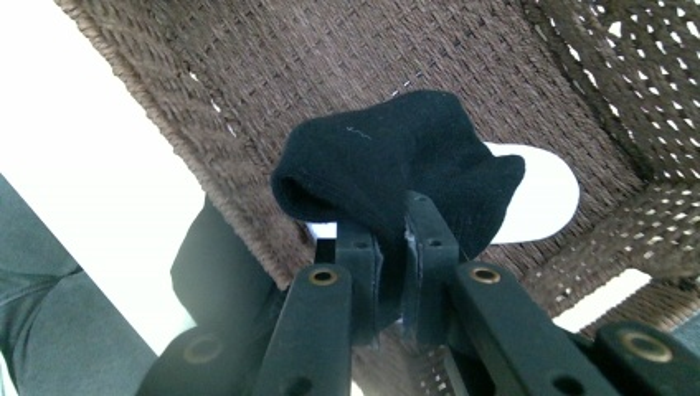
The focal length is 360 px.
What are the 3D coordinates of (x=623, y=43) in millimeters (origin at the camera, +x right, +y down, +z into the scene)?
(183, -103, 238)

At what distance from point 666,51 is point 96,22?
1.059 ft

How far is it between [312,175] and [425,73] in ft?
0.731

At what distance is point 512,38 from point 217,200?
0.252 m

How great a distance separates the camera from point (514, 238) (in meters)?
0.292

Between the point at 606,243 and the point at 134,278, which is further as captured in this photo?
the point at 134,278

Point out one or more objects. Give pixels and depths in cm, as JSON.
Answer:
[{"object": "sock", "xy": [388, 160], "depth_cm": 11.5}, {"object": "basket floor", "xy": [552, 126], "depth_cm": 28.6}]

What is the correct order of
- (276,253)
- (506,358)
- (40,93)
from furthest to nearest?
(40,93) → (276,253) → (506,358)

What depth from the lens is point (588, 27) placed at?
0.253m

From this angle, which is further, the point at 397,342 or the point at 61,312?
the point at 61,312

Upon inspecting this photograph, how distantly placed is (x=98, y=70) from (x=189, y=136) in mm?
174

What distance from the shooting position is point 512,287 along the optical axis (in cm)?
6.7

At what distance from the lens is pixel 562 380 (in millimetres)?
47

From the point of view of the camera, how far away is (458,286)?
71mm

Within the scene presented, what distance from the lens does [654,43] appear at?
22.0 centimetres

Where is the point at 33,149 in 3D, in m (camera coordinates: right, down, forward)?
(-0.276, -0.042, 0.312)

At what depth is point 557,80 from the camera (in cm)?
28.2

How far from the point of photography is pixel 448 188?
0.139 meters
